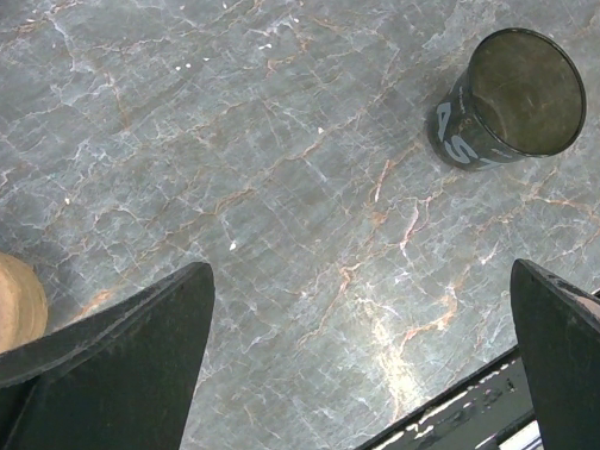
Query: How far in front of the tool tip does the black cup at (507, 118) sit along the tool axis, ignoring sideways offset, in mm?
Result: 235 mm
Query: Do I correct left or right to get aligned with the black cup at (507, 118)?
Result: right
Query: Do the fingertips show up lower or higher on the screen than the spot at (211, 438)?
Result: higher
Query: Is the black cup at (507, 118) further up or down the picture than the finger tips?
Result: up
